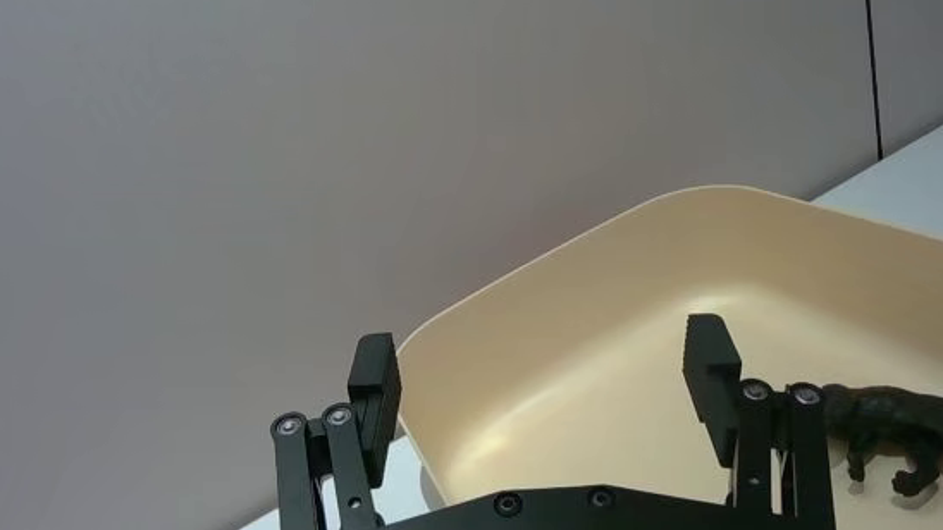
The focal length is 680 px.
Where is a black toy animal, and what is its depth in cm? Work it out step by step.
Pixel: (928, 425)
Edges: (918, 493), (935, 396)
Apparent size = √((935 − 918)² + (493 − 396)²) = 98 px
Real size ≈ 4.2 cm
Distance = focal length × real size / apparent size = 680 × 4.2 / 98 = 29.1 cm
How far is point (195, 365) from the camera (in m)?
0.350
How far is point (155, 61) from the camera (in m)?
0.307
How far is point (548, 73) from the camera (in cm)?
40.6
